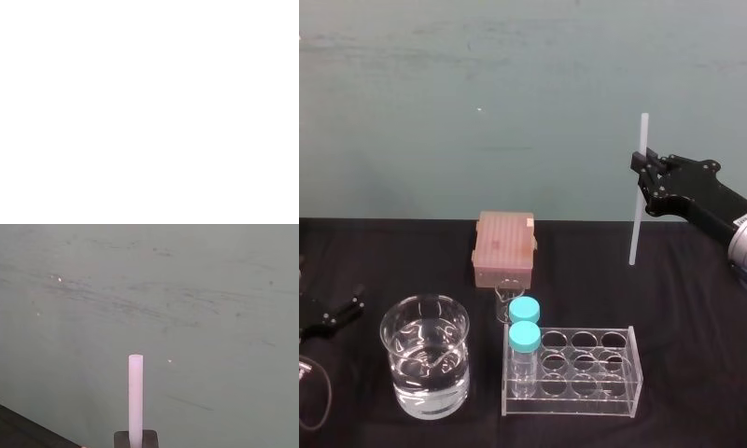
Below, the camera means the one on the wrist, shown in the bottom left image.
The camera sees the pale green wall at column 248, row 281 at a depth of 62cm.
Looking at pixel column 251, row 441 and pixel column 21, row 319, the camera sits closer to pixel column 251, row 441.
The range from the camera to pixel column 63, row 398 is 96cm.
Measured in 3D, the distance from the pale green wall at column 248, row 281 to pixel column 114, row 405 is 46cm.
In this image, the depth of pixel column 190, row 447 is roughly 80cm.
Relative to the camera, pixel column 140, row 342 sits at a depth of 77cm.
Between pixel column 148, row 306 and pixel column 114, row 405, the one that comes first in depth is pixel column 148, row 306.
